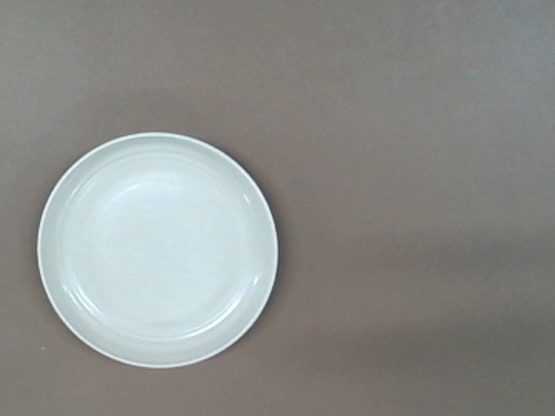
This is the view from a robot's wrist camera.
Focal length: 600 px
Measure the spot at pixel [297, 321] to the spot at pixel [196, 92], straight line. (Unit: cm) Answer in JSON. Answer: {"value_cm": 21.4}
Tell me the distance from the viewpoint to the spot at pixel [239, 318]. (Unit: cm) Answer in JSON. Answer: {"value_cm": 50.4}
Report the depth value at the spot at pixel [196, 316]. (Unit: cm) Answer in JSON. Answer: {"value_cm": 51.2}
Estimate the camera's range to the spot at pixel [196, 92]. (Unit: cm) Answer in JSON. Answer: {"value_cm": 49.5}
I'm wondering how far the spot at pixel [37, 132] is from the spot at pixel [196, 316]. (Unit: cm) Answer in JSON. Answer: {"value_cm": 20.6}
